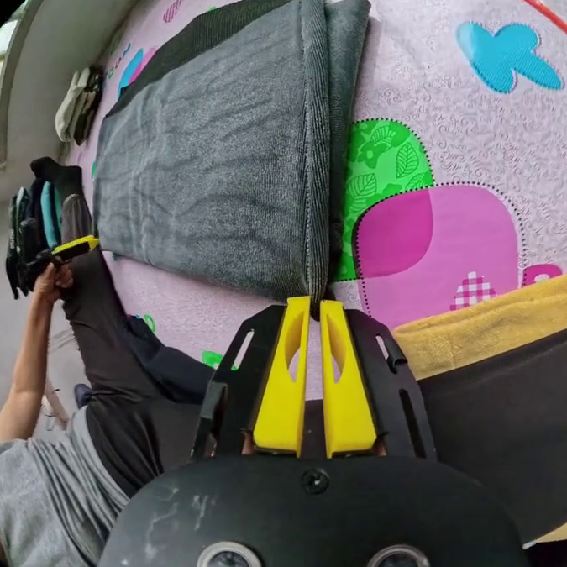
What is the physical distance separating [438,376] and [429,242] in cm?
11.2

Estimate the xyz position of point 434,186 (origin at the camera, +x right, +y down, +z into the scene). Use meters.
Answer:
(0.116, -0.079, 0.153)

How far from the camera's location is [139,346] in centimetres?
42.6

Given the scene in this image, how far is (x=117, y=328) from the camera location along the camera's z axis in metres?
0.49

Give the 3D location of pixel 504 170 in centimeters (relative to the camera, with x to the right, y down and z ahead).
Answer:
(16.4, -9.2, 11.7)

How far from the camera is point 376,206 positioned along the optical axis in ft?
0.60

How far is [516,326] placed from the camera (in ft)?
0.40

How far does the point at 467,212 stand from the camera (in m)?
0.14

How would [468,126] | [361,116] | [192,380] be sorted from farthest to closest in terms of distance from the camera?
[192,380], [361,116], [468,126]

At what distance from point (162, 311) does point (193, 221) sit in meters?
0.25

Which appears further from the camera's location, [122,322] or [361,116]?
[122,322]

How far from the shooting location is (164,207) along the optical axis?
29.5 cm

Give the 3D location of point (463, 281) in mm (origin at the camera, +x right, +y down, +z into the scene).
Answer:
(146, -3, 157)

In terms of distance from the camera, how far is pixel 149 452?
316 millimetres

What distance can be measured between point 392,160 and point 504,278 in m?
0.14

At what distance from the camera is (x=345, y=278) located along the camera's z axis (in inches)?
8.51

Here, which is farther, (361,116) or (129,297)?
(129,297)

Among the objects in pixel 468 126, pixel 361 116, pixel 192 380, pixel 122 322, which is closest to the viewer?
pixel 468 126

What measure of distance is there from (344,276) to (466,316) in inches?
4.47

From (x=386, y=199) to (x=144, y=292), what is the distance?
18.97 inches

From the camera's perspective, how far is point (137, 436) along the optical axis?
1.099ft

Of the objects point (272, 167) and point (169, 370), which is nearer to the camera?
point (272, 167)

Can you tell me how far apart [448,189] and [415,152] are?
40mm
